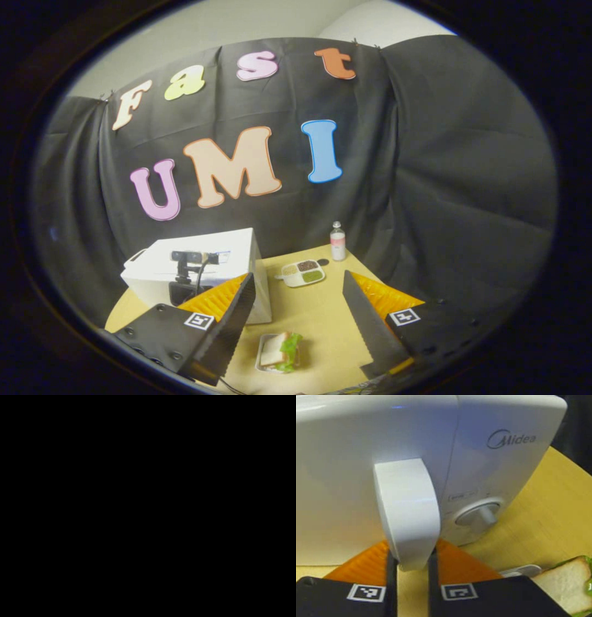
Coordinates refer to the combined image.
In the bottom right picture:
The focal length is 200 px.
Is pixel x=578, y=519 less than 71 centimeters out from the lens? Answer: Yes
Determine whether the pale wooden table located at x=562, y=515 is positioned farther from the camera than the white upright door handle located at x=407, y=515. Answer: Yes
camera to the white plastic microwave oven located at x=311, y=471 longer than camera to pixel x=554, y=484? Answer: No
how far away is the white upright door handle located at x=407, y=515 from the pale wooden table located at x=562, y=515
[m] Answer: The distance is about 0.330 meters.
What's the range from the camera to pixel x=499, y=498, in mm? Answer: Estimated at 157 millimeters.
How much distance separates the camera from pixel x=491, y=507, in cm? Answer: Roughly 15.9 centimeters from the viewpoint.
